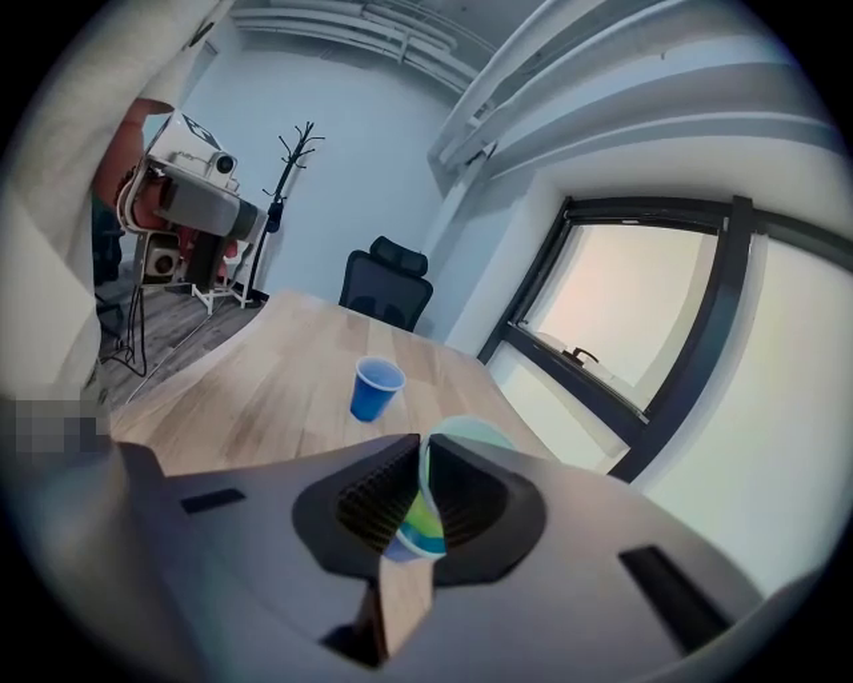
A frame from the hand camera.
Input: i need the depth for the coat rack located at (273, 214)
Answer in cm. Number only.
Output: 131.0
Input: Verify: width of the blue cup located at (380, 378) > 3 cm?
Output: Yes
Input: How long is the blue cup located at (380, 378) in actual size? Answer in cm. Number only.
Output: 9.0
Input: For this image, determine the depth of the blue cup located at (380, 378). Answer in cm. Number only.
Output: 29.0
